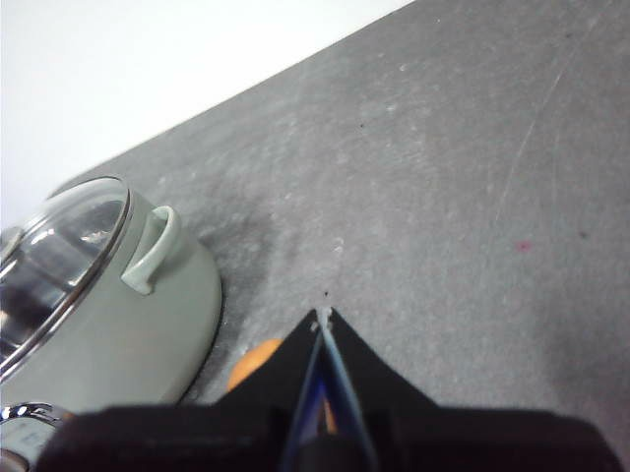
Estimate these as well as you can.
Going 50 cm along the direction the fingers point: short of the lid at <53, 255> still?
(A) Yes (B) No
(B)
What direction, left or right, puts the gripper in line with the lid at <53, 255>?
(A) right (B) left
(B)
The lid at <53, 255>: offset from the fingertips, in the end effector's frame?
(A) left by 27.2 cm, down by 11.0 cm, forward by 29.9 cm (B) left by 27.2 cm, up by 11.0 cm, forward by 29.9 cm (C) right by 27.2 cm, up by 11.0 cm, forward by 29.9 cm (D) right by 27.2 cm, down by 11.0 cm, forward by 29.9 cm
(A)
